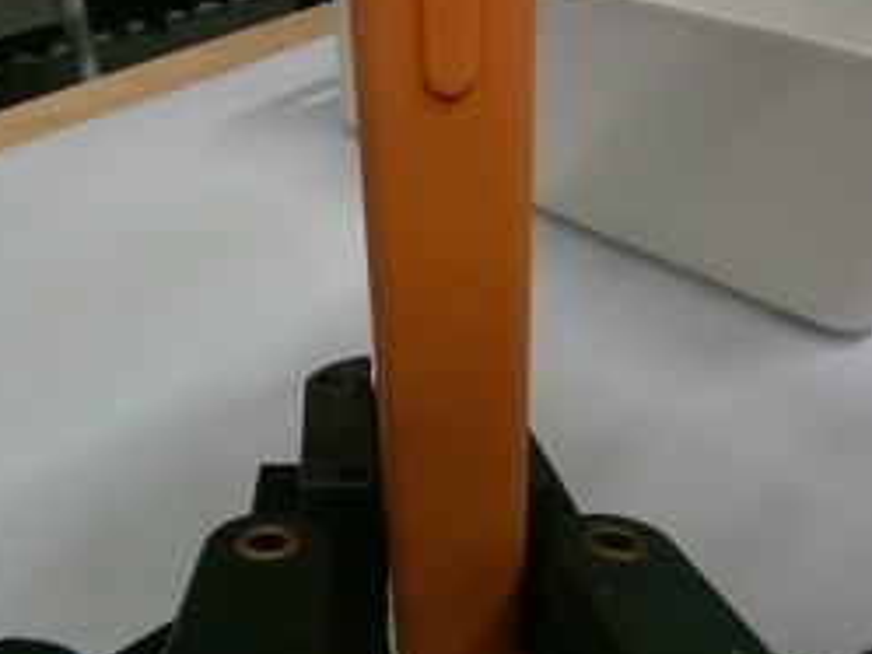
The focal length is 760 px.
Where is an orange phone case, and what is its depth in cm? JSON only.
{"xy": [443, 29], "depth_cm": 5.6}
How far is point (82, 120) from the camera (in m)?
0.45
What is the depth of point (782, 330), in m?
0.28
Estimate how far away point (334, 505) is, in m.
0.08
